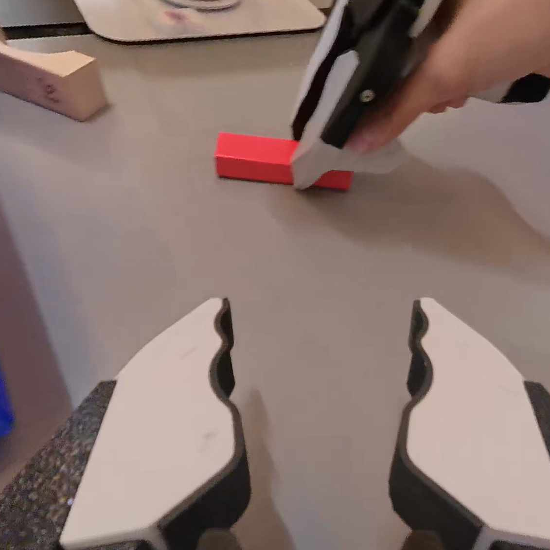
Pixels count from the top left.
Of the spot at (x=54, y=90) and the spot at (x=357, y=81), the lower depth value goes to the spot at (x=357, y=81).
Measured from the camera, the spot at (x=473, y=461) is 63 mm away.
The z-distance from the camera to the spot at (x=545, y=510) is 53 mm.
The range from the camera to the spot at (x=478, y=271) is 240 mm.
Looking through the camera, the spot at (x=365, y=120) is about 218 mm away.
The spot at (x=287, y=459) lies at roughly 162 mm from the camera.
